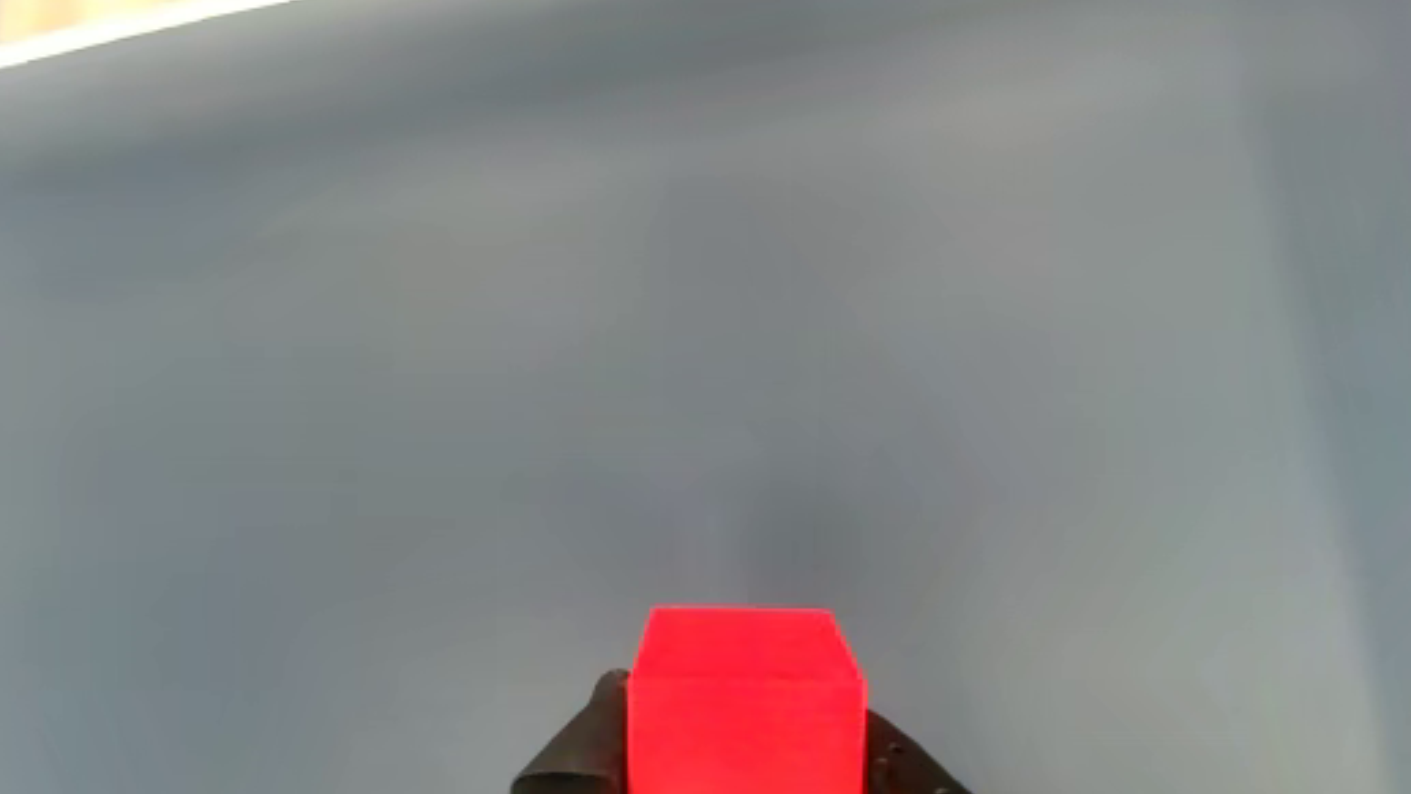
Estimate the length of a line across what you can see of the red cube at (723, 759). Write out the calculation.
Real size ≈ 3.7 cm
Edges: (627, 757), (867, 762)
Apparent size = √((867 - 627)² + (762 - 757)²) = 240 px
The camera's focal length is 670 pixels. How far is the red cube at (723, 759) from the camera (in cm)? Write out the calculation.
Distance = focal length × real size / apparent size = 670 × 3.7 / 240 = 10.3 cm
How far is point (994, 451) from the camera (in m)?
0.204
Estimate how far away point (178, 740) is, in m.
0.220
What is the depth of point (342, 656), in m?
0.216
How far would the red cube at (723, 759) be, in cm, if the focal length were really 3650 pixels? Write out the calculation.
Distance = focal length × real size / apparent size = 3650 × 3.7 / 240 = 56.3 cm
